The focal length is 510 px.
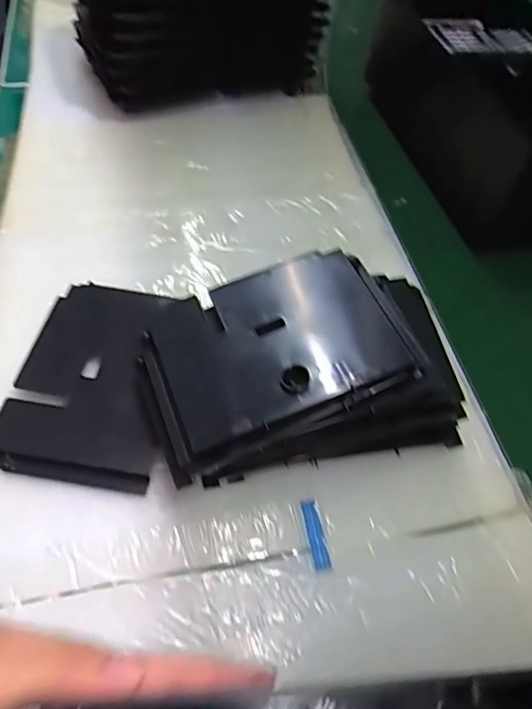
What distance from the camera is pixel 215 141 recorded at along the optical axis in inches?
24.67

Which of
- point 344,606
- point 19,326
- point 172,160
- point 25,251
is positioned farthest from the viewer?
point 172,160

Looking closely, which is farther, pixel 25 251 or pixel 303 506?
pixel 25 251

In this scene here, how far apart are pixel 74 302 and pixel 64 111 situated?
0.315m

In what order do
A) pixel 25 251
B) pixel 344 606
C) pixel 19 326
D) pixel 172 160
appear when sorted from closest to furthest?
pixel 344 606 → pixel 19 326 → pixel 25 251 → pixel 172 160

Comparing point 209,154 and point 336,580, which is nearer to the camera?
point 336,580

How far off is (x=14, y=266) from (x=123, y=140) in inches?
8.63

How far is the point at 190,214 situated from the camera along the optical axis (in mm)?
546

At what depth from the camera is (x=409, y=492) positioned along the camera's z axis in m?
0.391

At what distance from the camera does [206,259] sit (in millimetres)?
518

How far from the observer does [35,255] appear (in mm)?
501

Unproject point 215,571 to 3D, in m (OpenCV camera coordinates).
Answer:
(-0.035, 0.148, 0.351)

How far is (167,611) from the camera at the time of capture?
1.106 ft

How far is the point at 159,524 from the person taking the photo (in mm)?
365

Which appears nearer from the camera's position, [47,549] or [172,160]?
[47,549]

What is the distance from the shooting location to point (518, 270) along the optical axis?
0.636m

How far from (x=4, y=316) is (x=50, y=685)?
1.095ft

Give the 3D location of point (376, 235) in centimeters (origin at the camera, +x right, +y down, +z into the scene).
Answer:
(11.8, -12.6, 54.9)

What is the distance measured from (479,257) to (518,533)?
37.2 centimetres

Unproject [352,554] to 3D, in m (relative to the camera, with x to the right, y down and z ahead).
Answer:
(0.061, 0.141, 0.364)

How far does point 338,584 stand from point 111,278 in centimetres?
33.0

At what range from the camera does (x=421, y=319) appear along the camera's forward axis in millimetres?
440

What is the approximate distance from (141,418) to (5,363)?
0.124 m
